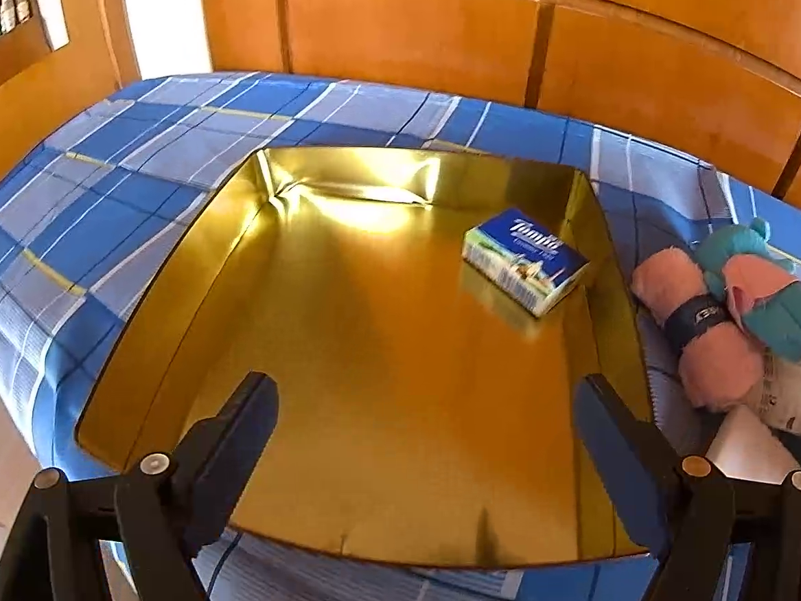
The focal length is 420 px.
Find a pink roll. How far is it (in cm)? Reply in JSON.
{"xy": [701, 349], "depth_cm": 21.6}
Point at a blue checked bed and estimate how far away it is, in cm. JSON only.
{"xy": [104, 204], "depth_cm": 34.7}
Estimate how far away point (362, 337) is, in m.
0.256
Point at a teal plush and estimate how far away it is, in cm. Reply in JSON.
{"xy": [771, 308], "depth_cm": 19.0}
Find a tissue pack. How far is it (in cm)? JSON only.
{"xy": [524, 261], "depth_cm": 26.2}
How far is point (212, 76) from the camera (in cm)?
59.1
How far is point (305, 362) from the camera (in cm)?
24.1
